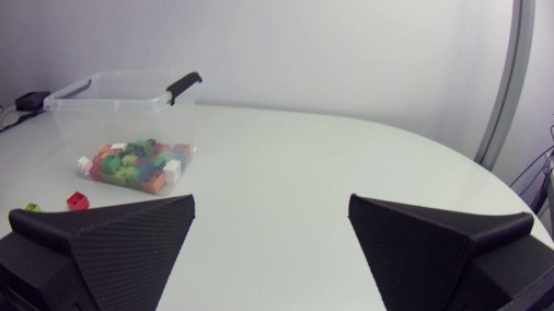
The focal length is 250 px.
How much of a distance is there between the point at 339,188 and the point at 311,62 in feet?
1.32

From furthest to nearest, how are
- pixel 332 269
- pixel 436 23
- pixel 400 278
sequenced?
pixel 436 23, pixel 332 269, pixel 400 278

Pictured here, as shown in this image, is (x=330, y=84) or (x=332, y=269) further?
(x=330, y=84)

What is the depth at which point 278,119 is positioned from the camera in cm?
68.9

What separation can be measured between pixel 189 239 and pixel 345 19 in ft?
2.12

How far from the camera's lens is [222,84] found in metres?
0.74

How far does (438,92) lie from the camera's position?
673 mm

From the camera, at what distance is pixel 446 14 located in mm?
536

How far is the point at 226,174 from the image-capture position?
46.4cm

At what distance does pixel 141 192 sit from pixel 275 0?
22.83 inches

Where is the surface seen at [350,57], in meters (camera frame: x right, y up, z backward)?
(0.215, 0.280, -0.657)

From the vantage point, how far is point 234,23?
0.63m

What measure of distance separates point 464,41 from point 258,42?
2.182ft

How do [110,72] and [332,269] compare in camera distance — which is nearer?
[332,269]

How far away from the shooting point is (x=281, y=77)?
0.71m

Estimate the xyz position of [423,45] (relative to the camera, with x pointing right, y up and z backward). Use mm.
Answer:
(443, 322, -603)

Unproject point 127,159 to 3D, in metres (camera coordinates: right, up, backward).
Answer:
(-0.242, -0.010, -0.353)

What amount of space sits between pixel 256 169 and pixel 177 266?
0.816ft

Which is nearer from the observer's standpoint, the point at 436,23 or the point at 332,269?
the point at 332,269

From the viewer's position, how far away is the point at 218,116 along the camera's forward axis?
68.5 centimetres

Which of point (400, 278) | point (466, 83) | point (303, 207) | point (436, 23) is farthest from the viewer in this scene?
point (466, 83)

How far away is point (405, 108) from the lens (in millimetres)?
719

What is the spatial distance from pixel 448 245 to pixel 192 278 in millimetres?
301
